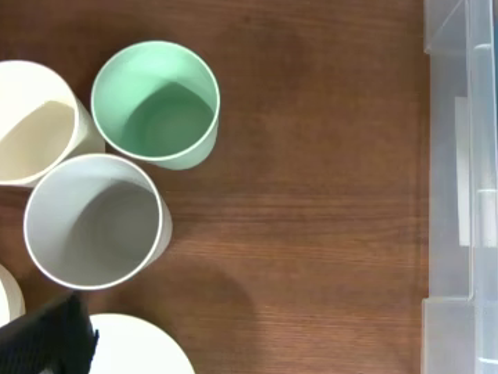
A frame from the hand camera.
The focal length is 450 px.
What is the current distance between the fingertips and the green cup? (in centimetres) Number only.

27.6

